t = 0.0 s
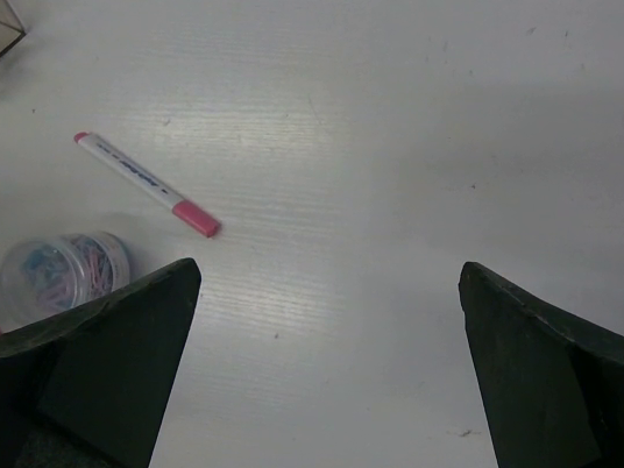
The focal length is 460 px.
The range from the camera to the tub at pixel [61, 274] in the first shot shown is 29 centimeters.
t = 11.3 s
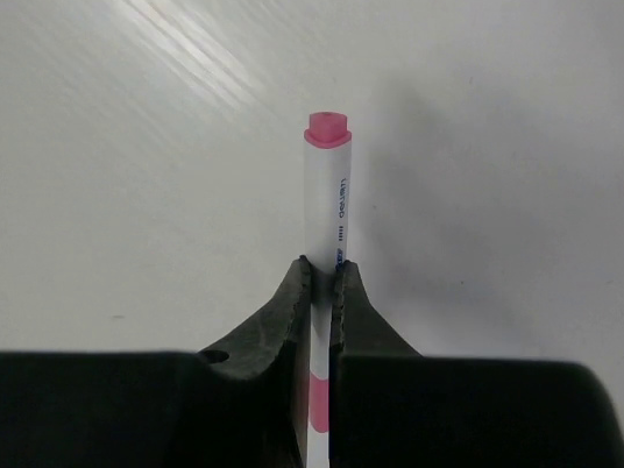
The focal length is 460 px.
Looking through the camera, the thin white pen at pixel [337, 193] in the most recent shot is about 13 centimeters away.
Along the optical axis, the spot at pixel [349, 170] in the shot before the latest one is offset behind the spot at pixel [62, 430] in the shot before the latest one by 22 centimeters.
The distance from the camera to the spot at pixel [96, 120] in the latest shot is 18 centimeters.
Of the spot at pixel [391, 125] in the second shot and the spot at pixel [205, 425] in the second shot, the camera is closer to the spot at pixel [205, 425] in the second shot.
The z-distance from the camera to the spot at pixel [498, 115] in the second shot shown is 16 centimeters.
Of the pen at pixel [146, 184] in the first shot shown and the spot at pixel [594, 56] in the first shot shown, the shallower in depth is the spot at pixel [594, 56] in the first shot shown.
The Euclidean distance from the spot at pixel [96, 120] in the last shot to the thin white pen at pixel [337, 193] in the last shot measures 11 centimeters.
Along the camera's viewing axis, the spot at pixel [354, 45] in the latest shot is 15 centimeters out.
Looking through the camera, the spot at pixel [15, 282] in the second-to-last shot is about 30 centimeters away.
